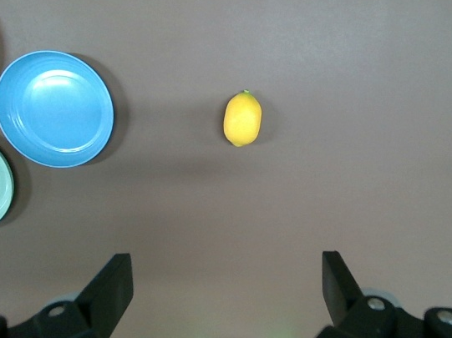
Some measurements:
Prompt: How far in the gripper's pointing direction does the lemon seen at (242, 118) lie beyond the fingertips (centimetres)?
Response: Around 34.8 cm.

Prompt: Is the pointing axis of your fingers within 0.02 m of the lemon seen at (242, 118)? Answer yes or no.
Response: No.

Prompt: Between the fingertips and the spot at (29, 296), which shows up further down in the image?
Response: The spot at (29, 296).

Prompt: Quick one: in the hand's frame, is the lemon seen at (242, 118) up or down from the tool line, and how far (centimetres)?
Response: 5.1 cm up.

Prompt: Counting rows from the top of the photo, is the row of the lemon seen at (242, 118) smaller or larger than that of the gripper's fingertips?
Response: Smaller.

